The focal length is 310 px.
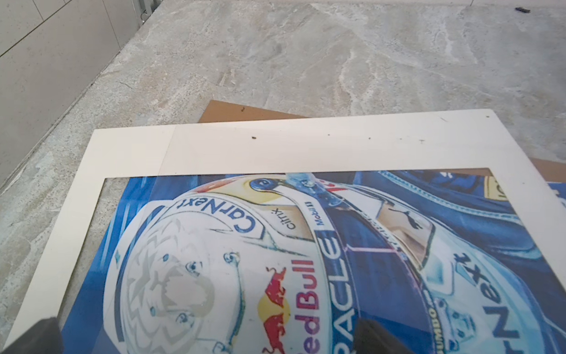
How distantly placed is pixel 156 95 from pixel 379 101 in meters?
0.192

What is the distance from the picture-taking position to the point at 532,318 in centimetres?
17.8

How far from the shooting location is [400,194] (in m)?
0.214

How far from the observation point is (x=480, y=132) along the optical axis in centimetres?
24.7

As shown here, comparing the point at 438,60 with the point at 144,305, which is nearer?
the point at 144,305

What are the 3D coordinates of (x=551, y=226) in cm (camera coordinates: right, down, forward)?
(13.7, 2.3, 20.7)

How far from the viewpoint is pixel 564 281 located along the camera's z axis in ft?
0.622

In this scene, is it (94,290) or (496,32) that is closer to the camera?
(94,290)

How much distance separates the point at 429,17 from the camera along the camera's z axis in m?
0.354

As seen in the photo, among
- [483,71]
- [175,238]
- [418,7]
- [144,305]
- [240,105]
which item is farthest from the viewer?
[418,7]

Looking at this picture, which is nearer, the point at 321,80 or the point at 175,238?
the point at 175,238

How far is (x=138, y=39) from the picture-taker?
0.335 meters

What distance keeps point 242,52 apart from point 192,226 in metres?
0.197

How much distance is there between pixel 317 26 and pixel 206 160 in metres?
0.210

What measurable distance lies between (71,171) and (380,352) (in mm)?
232

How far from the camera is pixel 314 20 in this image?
0.354m

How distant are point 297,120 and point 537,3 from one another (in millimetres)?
295

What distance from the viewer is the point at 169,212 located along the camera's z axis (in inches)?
7.63

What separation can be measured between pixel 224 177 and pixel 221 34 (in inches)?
7.88

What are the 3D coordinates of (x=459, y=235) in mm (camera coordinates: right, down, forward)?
(91, 29, 200)

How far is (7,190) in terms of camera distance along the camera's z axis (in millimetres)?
200

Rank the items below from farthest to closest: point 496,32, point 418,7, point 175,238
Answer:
point 418,7, point 496,32, point 175,238

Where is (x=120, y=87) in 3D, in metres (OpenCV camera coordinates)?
(-0.164, -0.085, 0.279)
